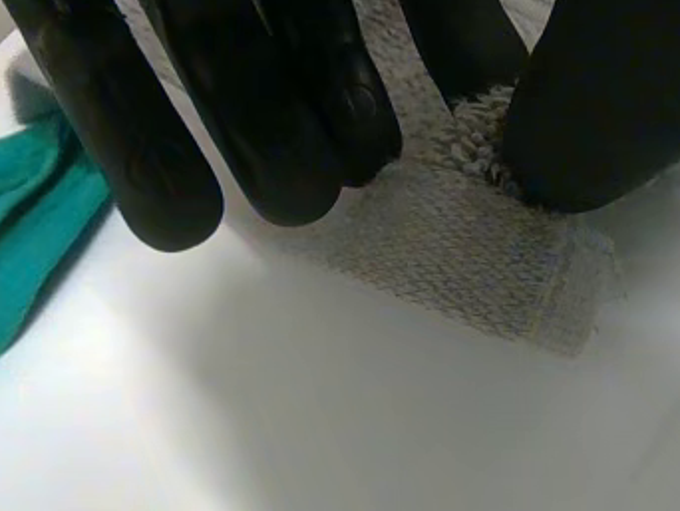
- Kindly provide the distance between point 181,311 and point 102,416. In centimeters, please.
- Close to 2.7 centimeters.
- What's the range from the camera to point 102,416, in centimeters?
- 16.6 centimeters or so.
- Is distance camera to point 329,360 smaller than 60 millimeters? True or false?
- False.
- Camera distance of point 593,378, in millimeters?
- Around 106 millimeters.
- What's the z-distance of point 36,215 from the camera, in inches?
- Around 9.0 inches.
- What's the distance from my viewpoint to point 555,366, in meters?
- Its depth is about 0.111 meters.
